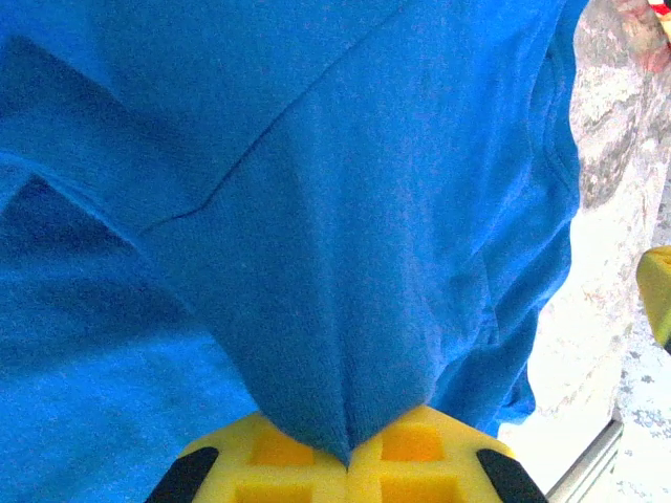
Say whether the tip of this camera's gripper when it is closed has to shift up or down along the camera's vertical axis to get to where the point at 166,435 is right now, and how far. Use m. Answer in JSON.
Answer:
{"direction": "down", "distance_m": 0.018}

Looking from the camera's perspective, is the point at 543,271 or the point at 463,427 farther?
the point at 543,271

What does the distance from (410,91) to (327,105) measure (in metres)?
0.041

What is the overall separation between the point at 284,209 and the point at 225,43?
0.043m

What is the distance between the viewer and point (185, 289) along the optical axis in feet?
0.302

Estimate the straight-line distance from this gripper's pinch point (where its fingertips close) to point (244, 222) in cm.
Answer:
4.8

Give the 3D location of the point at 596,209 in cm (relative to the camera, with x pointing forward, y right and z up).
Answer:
(31.9, 20.0, 3.4)

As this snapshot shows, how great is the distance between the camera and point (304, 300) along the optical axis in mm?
87

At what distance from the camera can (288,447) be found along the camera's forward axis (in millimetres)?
71

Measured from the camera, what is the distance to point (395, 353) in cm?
8.7

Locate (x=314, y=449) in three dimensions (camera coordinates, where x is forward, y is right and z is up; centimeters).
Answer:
(6.7, -0.4, -3.2)

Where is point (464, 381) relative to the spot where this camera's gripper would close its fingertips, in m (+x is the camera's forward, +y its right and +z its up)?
(0.124, 0.065, -0.034)

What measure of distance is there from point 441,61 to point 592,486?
23.34 inches

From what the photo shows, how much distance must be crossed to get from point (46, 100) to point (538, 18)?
0.193 m

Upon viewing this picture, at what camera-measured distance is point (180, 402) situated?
120mm

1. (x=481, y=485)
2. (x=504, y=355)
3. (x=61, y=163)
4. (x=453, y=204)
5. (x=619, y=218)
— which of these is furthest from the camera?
(x=619, y=218)

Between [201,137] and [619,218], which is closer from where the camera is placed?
[201,137]

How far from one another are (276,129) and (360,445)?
2.94 inches

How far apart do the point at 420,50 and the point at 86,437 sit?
0.151 m

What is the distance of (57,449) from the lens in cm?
10.0

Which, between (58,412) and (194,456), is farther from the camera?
(58,412)

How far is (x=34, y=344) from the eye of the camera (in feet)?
0.304

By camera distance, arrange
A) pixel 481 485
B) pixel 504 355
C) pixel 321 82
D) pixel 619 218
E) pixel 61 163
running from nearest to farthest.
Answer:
pixel 481 485 < pixel 61 163 < pixel 321 82 < pixel 504 355 < pixel 619 218

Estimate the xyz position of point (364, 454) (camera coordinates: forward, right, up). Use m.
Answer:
(0.062, 0.004, -0.031)

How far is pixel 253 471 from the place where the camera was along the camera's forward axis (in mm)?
58

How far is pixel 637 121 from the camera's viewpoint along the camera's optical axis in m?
0.338

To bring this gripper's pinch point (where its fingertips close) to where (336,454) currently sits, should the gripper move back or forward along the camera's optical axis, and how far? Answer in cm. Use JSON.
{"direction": "back", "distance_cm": 3.1}
